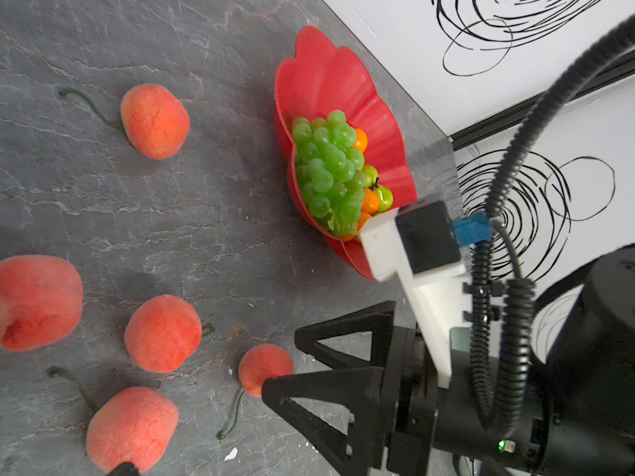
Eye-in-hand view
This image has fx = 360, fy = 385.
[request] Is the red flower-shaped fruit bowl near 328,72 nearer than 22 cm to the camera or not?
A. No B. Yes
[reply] A.
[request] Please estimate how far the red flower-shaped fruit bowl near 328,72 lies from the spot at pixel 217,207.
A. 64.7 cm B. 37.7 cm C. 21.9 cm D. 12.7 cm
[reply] C.
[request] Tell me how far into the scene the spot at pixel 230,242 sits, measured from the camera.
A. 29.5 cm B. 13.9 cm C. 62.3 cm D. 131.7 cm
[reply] A.
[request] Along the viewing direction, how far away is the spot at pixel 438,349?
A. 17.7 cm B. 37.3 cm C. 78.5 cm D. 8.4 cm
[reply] A.
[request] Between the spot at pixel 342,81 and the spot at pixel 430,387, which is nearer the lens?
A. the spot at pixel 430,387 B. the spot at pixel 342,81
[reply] A.
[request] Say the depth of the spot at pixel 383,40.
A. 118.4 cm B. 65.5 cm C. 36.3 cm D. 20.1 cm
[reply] B.
